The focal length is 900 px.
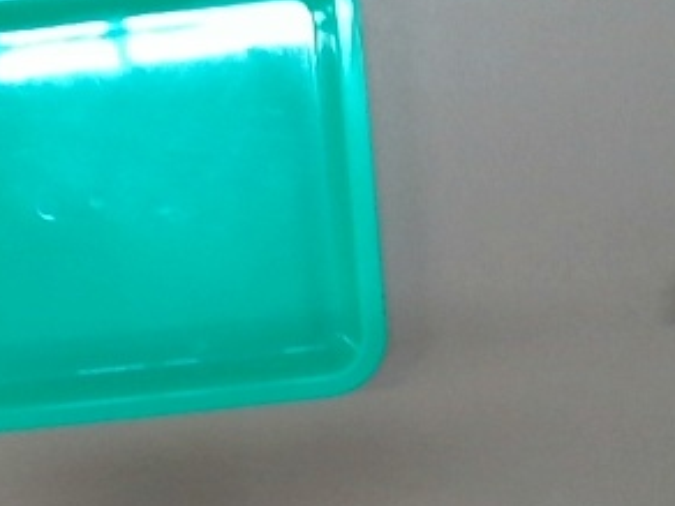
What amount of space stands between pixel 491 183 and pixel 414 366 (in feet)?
0.402

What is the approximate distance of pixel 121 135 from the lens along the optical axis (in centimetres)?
53.5

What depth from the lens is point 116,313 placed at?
54.6 centimetres

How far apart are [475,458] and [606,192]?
0.185 m

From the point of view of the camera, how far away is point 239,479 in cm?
56.9

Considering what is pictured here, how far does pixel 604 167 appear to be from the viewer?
1.900ft

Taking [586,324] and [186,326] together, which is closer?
[186,326]

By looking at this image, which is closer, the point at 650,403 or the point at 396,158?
the point at 396,158

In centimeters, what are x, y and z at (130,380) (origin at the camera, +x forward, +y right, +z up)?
(53.9, -12.8, -7.9)

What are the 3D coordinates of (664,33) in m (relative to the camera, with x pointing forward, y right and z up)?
(0.575, 0.193, 0.130)

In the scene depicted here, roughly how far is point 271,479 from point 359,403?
0.075 metres

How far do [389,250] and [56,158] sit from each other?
212mm

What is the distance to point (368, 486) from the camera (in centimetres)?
58.0

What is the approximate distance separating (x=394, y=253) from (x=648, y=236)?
0.158 m

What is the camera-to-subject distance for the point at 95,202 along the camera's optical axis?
537 mm

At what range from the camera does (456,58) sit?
560 millimetres

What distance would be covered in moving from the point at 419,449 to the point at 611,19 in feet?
0.941

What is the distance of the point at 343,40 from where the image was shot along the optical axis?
1.702 ft

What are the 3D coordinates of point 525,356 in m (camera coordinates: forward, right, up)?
(0.585, 0.117, -0.067)

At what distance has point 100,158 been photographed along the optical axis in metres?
0.535
